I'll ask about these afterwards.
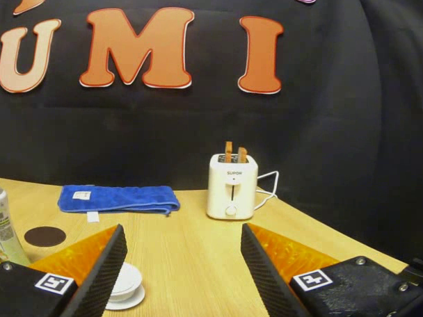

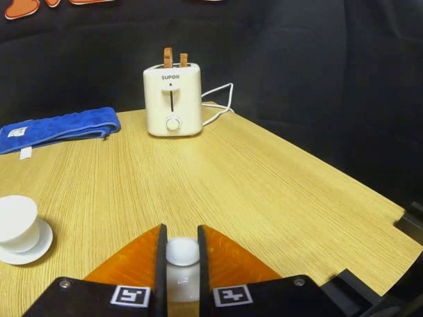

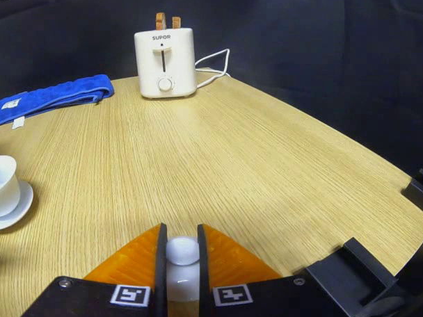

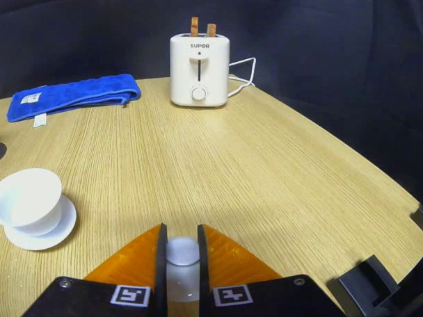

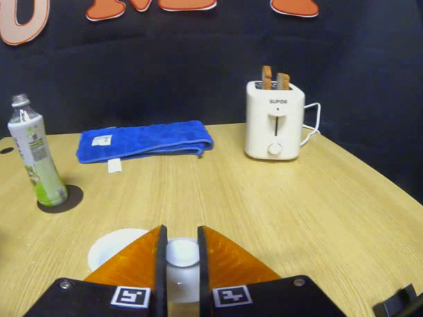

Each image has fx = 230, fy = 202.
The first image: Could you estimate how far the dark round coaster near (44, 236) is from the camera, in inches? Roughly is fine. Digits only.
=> 13
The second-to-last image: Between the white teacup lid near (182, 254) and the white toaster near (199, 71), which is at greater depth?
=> white toaster
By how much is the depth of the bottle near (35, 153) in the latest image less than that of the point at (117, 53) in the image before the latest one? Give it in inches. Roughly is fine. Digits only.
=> 11
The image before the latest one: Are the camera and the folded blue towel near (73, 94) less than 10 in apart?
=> no
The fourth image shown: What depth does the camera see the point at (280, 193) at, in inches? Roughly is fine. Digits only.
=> 10
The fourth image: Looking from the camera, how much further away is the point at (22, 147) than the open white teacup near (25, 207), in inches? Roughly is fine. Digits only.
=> 5
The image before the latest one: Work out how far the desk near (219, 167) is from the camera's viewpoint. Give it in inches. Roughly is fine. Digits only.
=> 12
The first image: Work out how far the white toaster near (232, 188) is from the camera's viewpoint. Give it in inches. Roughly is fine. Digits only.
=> 21
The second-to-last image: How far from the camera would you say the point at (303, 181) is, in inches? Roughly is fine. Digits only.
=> 11
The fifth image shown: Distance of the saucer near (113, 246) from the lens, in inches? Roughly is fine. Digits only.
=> 8
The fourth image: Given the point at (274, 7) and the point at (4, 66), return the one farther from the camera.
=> point at (274, 7)
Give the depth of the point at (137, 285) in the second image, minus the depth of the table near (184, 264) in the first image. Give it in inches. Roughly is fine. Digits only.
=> -10
